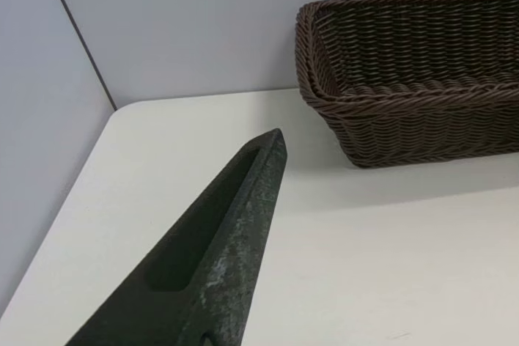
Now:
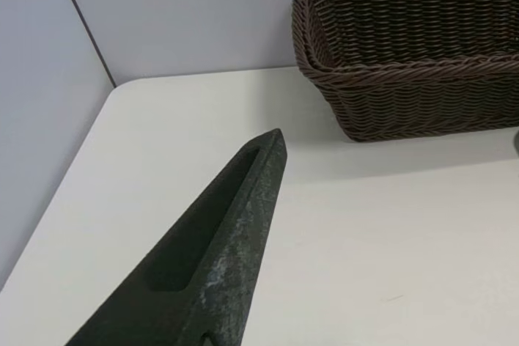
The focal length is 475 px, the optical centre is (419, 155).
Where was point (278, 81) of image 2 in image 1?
[280, 104]
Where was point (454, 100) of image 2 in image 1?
[460, 127]
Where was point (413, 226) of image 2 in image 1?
[418, 259]
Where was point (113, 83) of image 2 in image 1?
[113, 106]
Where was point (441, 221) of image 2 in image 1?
[448, 253]
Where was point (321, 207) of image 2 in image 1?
[324, 237]
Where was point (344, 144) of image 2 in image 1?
[347, 170]
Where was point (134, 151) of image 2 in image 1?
[134, 178]
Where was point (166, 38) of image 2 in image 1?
[167, 61]
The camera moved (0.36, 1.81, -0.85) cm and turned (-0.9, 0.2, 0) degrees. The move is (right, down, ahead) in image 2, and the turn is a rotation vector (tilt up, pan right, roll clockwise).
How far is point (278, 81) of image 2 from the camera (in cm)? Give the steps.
In image 1: (280, 104)
Lens distortion: small
With the camera's turn undone = (280, 104) rotated by (0.9, -0.2, 0) degrees = (278, 96)
Disparity in y = 96 - 81 = 15 px
Pixels from centre = 96 - 155 = -59 px
Depth = (focal length * move down - pixels from centre * move ahead) / disparity = (475 * 1.81 - (-59) * (-0.85)) / 15 = (859.75 - 50.15) / 15 = 809.6 / 15 = 54.0 cm
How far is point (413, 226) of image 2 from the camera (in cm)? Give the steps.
In image 1: (418, 259)
Lens distortion: small
With the camera's turn undone = (418, 259) rotated by (0.9, -0.2, 0) degrees = (416, 251)
Disparity in y = 251 - 226 = 25 px
Pixels from centre = 251 - 155 = 96 px
Depth = (focal length * move down - pixels from centre * move ahead) / disparity = (475 * 1.81 - 96 * (-0.85)) / 25 = (859.75 - (-81.6)) / 25 = 941.35 / 25 = 37.7 cm
